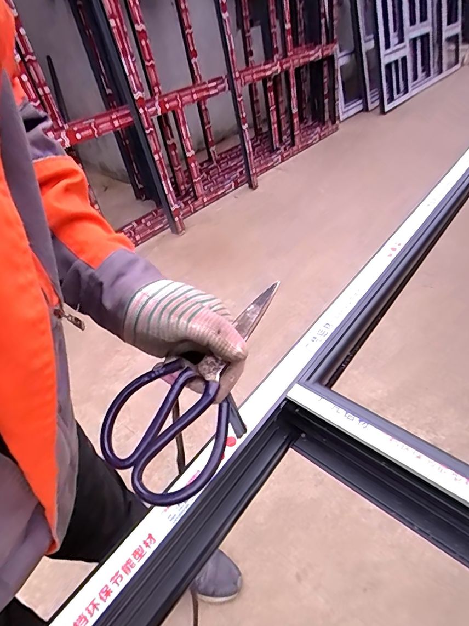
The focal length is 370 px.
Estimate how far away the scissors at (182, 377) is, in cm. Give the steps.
Edges: (278, 282), (141, 499)
Real size across the line of sight ≈ 22.0 cm
Size in the image = √((278 − 141)² + (499 − 282)²) = 257 px
Distance from the camera = focal length × real size ÷ size in the image = 370 × 22.0 ÷ 257 = 31.7 cm
